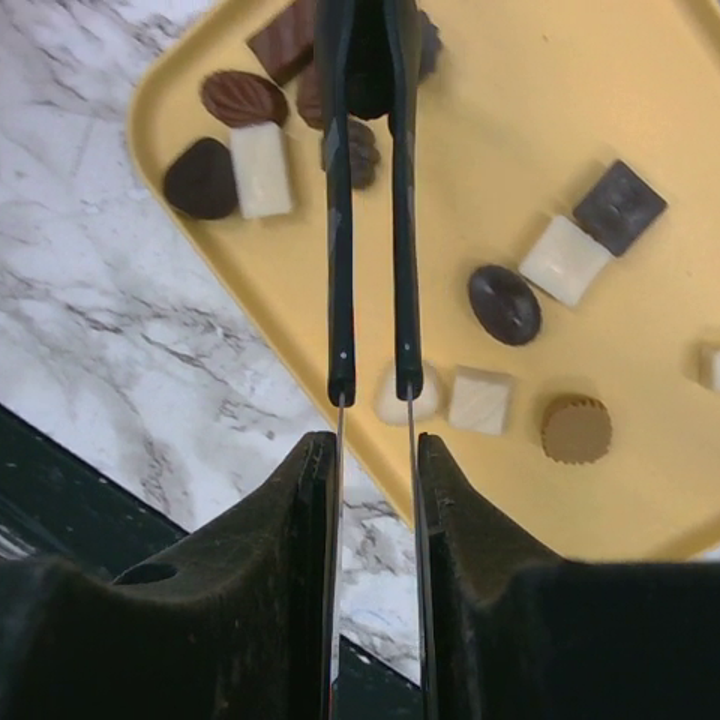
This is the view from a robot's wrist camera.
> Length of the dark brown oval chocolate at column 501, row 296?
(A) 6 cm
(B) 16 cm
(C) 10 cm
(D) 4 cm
(D)
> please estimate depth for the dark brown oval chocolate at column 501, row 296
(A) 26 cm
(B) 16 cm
(A)
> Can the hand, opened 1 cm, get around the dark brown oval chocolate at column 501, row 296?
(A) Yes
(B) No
(B)
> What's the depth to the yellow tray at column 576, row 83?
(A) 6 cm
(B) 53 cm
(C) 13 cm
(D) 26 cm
(D)
